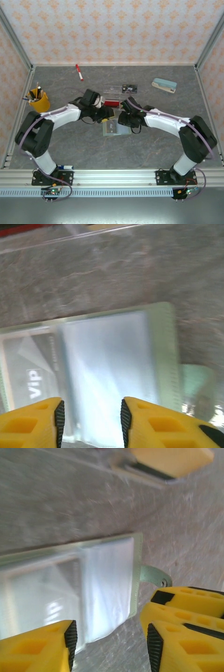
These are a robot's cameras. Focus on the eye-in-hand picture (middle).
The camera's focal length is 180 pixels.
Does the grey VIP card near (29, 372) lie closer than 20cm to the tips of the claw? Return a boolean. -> true
